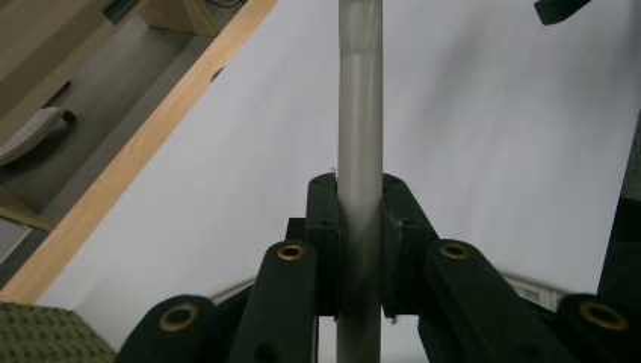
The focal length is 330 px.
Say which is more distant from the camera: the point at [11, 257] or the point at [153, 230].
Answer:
point at [11, 257]
